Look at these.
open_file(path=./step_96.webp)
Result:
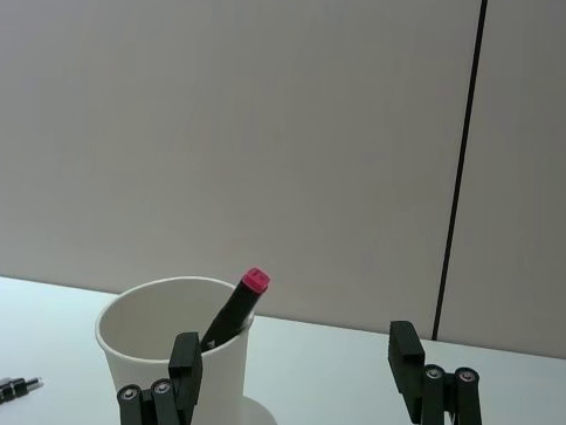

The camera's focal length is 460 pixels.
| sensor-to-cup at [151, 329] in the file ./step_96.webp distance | 29.7 centimeters |
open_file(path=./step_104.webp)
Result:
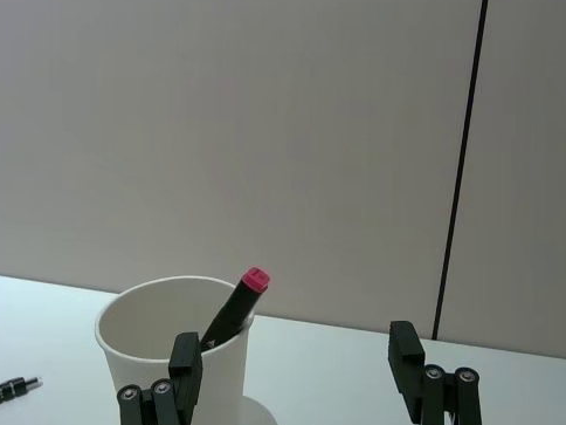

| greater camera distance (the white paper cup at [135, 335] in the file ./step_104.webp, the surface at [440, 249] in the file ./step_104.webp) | the surface at [440, 249] in the file ./step_104.webp |
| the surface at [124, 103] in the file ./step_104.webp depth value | 42.3 centimeters |
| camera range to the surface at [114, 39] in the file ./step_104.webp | 40.3 centimeters |
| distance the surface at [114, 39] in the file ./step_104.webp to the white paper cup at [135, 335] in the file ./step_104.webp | 26.4 centimeters |
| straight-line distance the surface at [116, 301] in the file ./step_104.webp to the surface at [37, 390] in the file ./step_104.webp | 16.4 centimeters |
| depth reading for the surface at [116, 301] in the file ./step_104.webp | 27.7 centimeters |
